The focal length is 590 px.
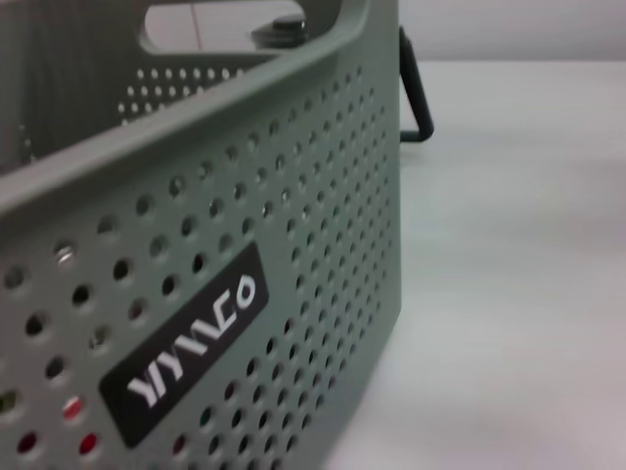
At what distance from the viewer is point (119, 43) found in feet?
1.164

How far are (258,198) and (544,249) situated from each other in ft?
0.828

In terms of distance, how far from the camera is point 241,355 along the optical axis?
0.164 meters

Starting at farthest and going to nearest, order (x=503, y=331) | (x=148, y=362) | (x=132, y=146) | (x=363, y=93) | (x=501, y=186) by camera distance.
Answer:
1. (x=501, y=186)
2. (x=503, y=331)
3. (x=363, y=93)
4. (x=148, y=362)
5. (x=132, y=146)

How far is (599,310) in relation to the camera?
11.90 inches

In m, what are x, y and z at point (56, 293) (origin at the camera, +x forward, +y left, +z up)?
(0.111, 0.046, -0.010)

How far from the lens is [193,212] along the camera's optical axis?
0.139m

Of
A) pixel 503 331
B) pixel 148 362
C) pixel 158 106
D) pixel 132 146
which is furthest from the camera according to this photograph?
pixel 158 106

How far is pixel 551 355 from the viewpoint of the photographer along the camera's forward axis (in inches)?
10.96

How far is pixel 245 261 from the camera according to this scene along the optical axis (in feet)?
0.524

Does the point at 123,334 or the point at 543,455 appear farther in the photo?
the point at 543,455

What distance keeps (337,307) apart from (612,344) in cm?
14.7

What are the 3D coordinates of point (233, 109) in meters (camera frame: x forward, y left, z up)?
(0.144, 0.018, 0.031)

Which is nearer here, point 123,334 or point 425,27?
point 123,334

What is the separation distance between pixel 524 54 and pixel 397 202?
608mm

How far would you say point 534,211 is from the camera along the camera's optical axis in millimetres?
402

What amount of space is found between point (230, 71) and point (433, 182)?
19.9 centimetres

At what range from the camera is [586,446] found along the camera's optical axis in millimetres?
232

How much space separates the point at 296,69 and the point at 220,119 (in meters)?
0.028

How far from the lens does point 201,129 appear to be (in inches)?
5.31

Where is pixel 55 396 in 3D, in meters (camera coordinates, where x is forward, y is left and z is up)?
(0.114, 0.048, -0.030)

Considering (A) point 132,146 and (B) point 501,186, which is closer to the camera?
(A) point 132,146

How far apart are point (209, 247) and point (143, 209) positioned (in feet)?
0.080
